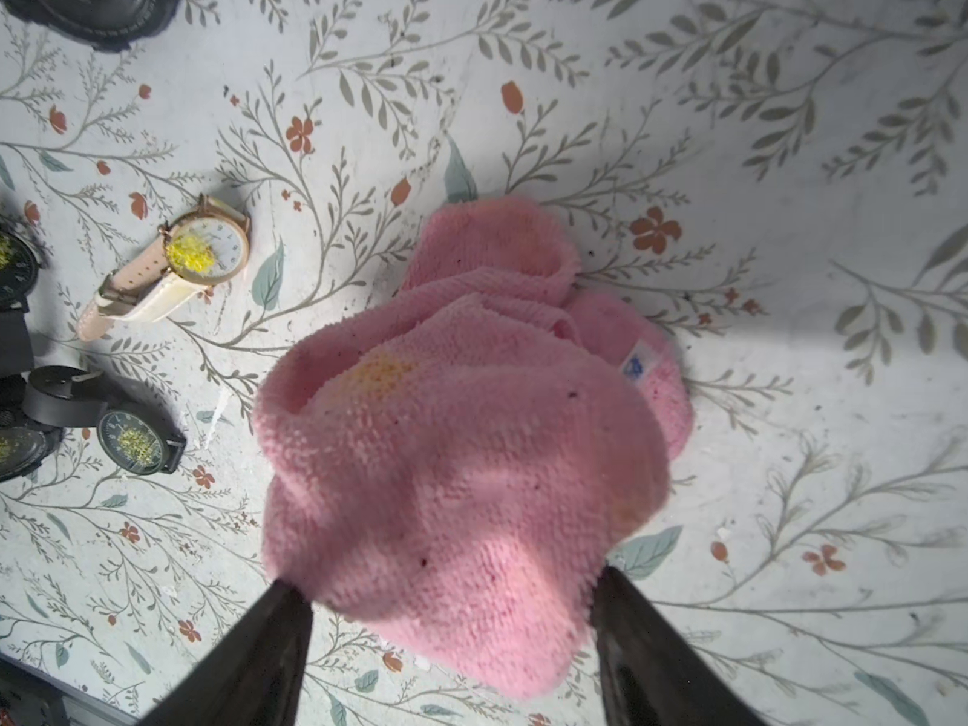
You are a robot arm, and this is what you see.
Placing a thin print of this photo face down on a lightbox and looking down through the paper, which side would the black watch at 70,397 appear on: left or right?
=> right
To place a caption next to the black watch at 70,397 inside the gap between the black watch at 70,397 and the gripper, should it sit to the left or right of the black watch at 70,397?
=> right
